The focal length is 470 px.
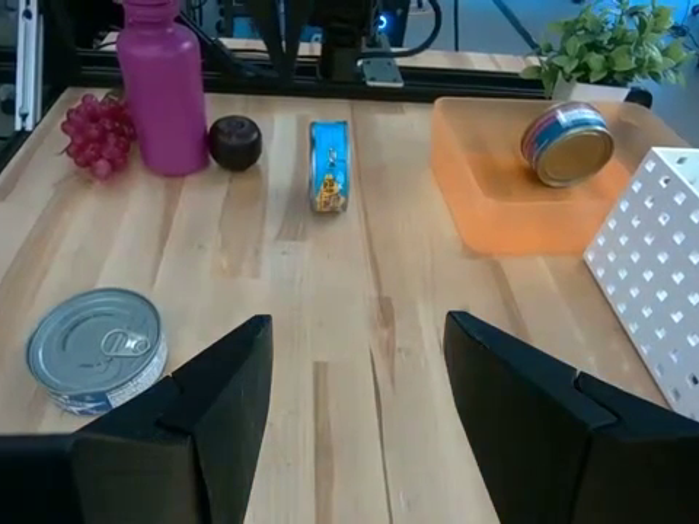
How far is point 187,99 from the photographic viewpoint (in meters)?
0.44

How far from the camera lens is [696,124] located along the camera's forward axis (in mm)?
2524

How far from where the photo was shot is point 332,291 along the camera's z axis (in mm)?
400

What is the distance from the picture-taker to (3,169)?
0.47 meters

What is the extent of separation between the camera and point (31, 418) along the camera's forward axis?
29.6cm

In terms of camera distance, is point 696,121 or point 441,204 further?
point 696,121

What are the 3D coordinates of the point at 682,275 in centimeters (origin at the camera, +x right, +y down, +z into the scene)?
(23.5, 1.0, 34.6)

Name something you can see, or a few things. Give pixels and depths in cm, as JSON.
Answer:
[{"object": "pink bottle", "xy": [163, 88], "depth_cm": 41.8}, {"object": "can", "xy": [568, 143], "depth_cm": 49.6}, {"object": "dark plum", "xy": [236, 141], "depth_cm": 47.3}, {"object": "translucent orange tray", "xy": [500, 204], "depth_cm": 40.2}]

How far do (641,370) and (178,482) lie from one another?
410 mm

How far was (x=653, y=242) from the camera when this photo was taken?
37.0cm

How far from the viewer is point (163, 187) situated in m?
0.47

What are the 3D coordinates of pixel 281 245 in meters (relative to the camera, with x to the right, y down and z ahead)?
(-0.063, -0.016, 0.432)

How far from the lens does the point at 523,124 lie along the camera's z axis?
0.55m

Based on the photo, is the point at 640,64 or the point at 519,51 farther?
the point at 519,51

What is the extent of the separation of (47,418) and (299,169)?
33.0cm

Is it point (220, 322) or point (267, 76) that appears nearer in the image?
point (220, 322)

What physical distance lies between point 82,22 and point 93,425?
0.70 meters

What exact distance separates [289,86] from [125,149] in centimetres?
23.7
